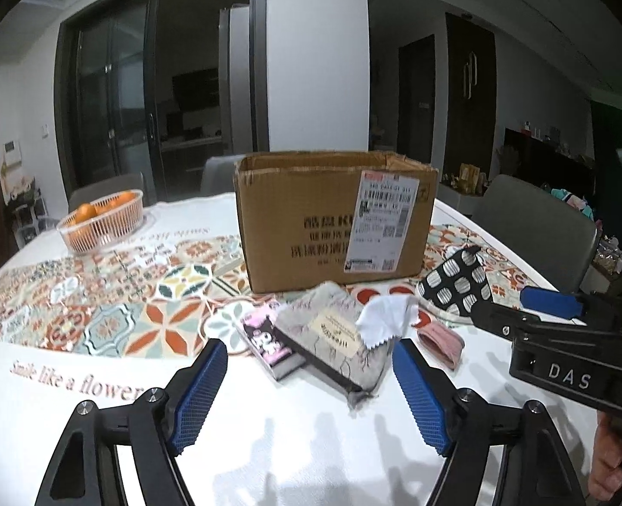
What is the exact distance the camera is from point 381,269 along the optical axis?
0.332 meters

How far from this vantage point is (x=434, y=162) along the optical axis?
8.241 feet

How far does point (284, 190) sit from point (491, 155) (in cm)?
306.3

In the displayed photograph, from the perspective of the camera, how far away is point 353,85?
4.258ft

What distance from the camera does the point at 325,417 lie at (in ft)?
0.593

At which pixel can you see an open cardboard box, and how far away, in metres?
[334,220], 0.287 metres

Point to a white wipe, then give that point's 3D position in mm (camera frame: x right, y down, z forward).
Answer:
(387, 317), at (72, 60, 236)

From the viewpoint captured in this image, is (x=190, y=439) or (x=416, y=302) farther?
(x=416, y=302)

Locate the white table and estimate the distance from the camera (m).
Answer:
(312, 453), 0.153 m

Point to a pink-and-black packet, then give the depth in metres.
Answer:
(269, 345), 0.216 metres

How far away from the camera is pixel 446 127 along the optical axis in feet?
7.115

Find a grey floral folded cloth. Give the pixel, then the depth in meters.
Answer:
(334, 345), 0.210 meters

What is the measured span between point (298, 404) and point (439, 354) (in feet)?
0.481

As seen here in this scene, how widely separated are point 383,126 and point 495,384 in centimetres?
394.3

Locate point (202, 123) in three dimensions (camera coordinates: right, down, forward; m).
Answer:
(-1.477, -1.809, 3.117)

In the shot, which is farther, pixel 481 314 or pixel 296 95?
pixel 296 95

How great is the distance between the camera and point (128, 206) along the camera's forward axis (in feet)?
1.599

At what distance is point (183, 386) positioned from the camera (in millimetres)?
74

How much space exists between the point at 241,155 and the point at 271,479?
81.1 centimetres

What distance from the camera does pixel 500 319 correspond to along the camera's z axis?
0.387 ft

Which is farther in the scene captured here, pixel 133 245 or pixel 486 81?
pixel 486 81

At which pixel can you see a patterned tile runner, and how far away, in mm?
[119, 297], 312 mm

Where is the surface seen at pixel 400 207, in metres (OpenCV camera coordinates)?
(0.104, -0.053, 0.293)
